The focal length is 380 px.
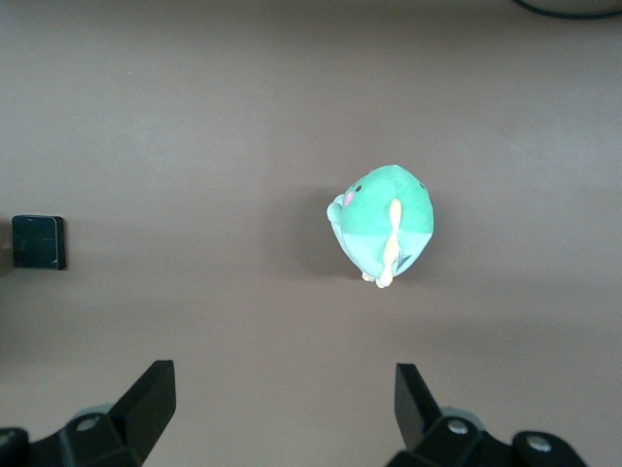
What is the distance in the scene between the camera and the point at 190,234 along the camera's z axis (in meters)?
0.583

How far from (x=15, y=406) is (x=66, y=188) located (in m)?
0.381

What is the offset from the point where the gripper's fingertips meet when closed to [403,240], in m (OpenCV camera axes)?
(0.104, -0.054, 0.226)

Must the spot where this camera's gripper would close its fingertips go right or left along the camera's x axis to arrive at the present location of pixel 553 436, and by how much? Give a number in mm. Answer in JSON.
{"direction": "right", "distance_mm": 74}

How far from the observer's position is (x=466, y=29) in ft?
1.750

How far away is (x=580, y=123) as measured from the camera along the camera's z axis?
0.540 metres

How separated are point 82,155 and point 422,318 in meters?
0.584

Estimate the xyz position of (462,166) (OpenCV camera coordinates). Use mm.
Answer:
(220, -101, 554)

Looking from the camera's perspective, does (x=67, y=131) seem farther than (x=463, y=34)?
Yes

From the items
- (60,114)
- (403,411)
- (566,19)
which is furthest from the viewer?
(60,114)

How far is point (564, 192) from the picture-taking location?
1.807 feet

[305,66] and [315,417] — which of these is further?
[315,417]

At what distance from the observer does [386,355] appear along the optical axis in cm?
58.9

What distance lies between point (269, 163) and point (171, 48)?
0.224m

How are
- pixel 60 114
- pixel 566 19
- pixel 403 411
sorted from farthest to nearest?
pixel 60 114
pixel 566 19
pixel 403 411

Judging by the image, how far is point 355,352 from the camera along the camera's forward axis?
0.592 metres

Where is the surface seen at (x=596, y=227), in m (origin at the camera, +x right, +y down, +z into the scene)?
(0.421, -0.012, 0.554)

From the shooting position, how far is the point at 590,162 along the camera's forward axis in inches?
21.46

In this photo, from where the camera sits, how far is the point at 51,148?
22.76 inches

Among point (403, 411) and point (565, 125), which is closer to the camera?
point (403, 411)

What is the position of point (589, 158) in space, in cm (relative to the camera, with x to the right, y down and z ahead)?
(40.3, -11.2, 54.4)

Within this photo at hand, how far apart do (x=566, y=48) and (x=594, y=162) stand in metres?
0.169

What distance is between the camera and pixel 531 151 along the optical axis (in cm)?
54.7

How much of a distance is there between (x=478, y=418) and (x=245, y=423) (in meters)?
0.375

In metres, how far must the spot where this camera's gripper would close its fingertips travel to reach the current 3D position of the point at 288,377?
0.469

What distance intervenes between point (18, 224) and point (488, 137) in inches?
28.60

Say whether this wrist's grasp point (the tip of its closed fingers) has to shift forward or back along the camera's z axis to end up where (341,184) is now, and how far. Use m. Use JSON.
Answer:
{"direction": "forward", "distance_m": 0.400}
